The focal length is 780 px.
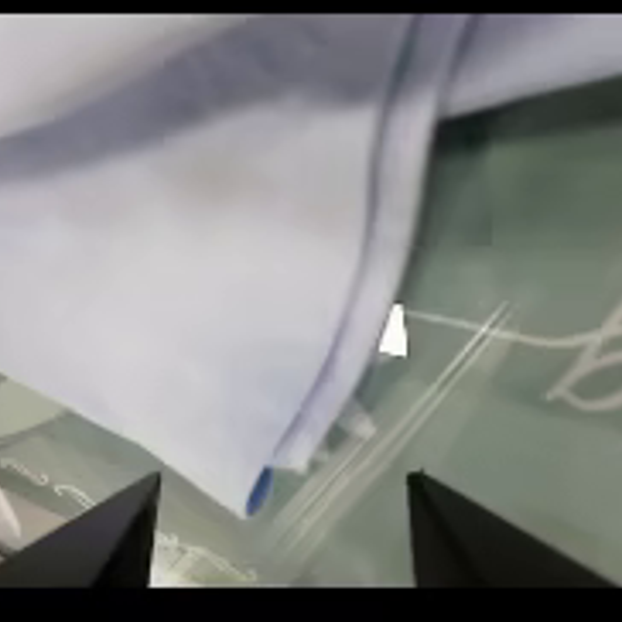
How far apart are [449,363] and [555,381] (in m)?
0.023

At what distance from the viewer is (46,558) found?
136 mm

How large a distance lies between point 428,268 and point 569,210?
0.103 ft

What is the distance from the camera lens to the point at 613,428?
15.3 centimetres

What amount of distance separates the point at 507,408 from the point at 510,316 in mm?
23

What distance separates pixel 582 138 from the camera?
0.426 feet

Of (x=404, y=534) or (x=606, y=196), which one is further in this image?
(x=404, y=534)

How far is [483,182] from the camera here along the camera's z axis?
5.64 inches

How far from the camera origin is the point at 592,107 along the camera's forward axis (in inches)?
4.99

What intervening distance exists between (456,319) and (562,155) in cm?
4.1

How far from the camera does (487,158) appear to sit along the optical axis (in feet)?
0.461

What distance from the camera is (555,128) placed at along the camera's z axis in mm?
131

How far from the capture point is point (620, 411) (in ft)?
0.494

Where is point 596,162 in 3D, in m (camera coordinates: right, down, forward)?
(0.046, -0.024, 0.131)

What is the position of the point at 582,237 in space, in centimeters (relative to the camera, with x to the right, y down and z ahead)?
(4.7, -1.3, 13.8)

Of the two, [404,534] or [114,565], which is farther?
[404,534]

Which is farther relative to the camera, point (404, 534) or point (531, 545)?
point (404, 534)

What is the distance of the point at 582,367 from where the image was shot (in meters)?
0.150

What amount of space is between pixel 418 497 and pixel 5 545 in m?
0.300

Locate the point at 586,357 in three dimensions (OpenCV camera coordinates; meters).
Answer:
(0.051, 0.009, 0.149)
